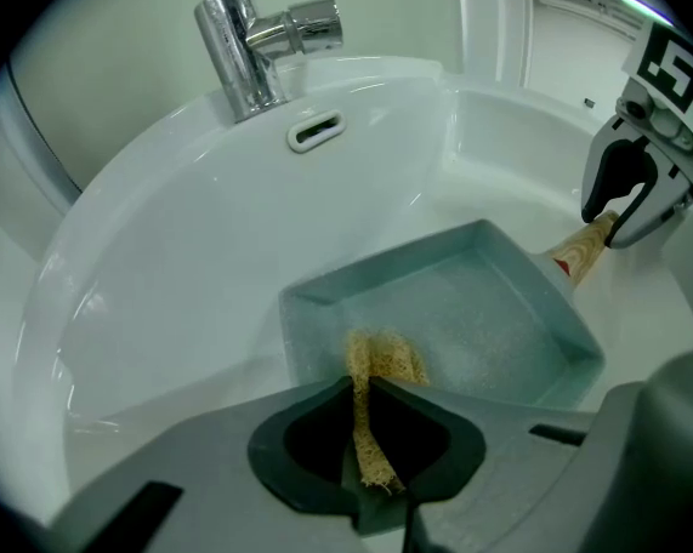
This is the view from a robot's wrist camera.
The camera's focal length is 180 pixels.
### Could you estimate how far the square grey-green pan located at column 453, row 313 is from the camera? (Unit: centimetres) Number only.
13.5

### Give me the range from the camera to point column 478, row 141. (Unit: centimetres) Number only.
22.2

### I want to know how far point column 344, row 183 is from the camera. (Unit: centimetres) Number only.
14.7

### How far away does point column 200, row 216 sit from the point where this was shot? (Unit: centimetres) Number only.
8.8

### What's the depth to point column 200, row 239? (Unit: centimetres) Number only.
9.2

### How far away from the viewer does point column 367, row 340 sit? (Unit: centimetres) Number only.
11.5

### How far off is point column 245, row 171 from whoever took this picture? (Unit: centimetres) Number only.
9.7

### From where this photo was taken, how far away is point column 267, row 181? (Unit: centimetres) Number only.
10.7

